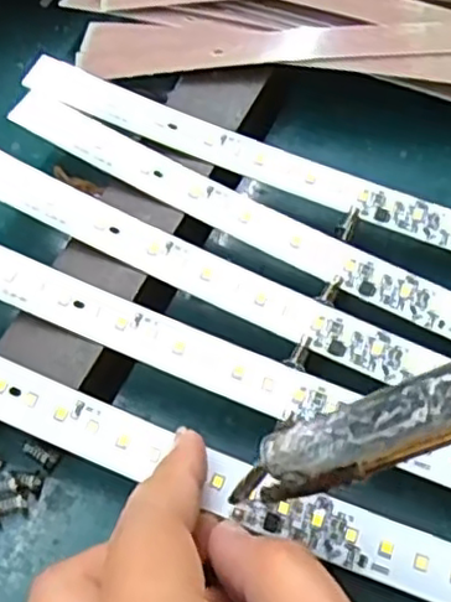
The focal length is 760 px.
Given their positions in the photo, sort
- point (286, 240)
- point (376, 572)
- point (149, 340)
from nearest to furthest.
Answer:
1. point (376, 572)
2. point (149, 340)
3. point (286, 240)

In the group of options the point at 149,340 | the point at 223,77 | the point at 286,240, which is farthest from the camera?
the point at 223,77

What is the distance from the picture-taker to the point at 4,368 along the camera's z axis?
0.228 m

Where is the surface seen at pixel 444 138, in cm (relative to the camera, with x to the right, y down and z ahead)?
(8.8, -6.6, 30.9)

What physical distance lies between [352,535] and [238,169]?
13.3 centimetres

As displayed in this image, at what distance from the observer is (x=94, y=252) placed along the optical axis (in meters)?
0.257

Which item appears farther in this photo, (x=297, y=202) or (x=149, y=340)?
(x=297, y=202)

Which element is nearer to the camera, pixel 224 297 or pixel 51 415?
pixel 51 415

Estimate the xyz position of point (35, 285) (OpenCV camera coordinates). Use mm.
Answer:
(-61, -5, 244)

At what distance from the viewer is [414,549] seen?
219 millimetres

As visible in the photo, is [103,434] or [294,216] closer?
[103,434]

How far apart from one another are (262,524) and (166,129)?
0.146m

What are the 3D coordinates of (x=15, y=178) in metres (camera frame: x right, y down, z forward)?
(-0.073, -0.042, 0.261)

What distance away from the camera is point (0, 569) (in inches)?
8.76

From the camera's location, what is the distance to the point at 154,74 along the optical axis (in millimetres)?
301

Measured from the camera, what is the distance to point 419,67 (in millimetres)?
299

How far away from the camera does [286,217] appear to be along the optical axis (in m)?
0.270

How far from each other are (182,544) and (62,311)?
0.096 m

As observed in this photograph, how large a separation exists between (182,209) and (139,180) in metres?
0.019

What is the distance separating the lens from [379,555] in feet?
0.713

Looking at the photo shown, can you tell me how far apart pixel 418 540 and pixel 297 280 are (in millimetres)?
88

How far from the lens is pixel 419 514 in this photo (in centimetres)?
23.2

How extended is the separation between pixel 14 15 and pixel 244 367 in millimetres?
218
